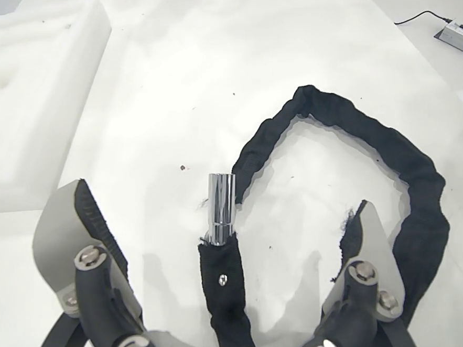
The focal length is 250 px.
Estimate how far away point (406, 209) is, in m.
0.195
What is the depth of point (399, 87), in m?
0.260
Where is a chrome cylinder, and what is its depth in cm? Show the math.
Position in the image: (221, 184)
Edges: (220, 245), (222, 173)
Apparent size = √((222 − 220)² + (245 − 173)²) = 72 px
Actual size ≈ 4.8 cm
Depth = focal length × actual size ÷ apparent size = 250 × 4.8 ÷ 72 = 16.7 cm
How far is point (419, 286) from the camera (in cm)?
15.0
